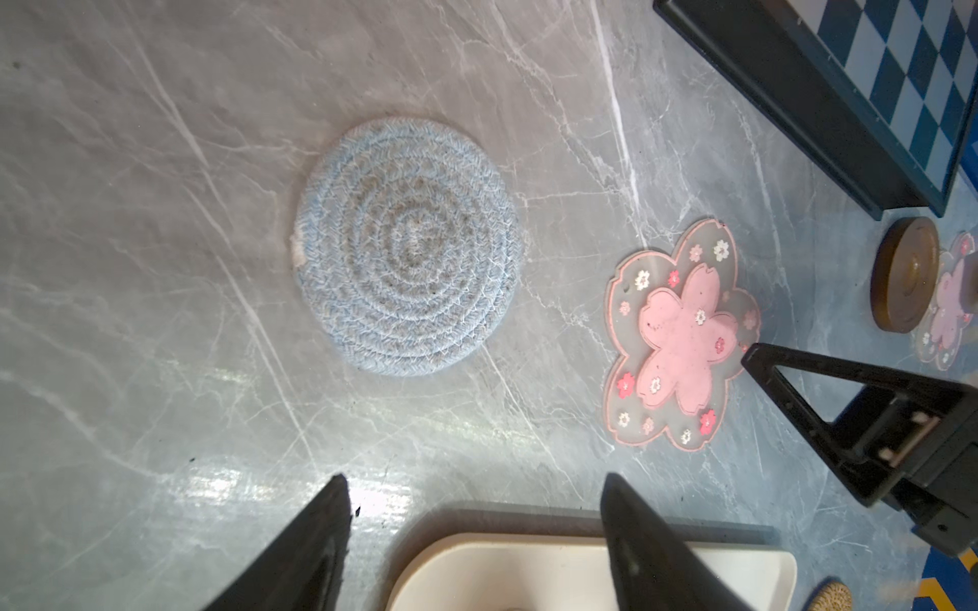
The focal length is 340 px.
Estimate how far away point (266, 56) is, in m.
0.131
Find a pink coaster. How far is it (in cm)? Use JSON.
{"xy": [684, 323], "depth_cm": 23.6}
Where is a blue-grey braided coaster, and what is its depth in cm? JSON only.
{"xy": [405, 240], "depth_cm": 15.4}
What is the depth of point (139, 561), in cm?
13.5
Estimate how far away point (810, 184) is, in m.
0.275
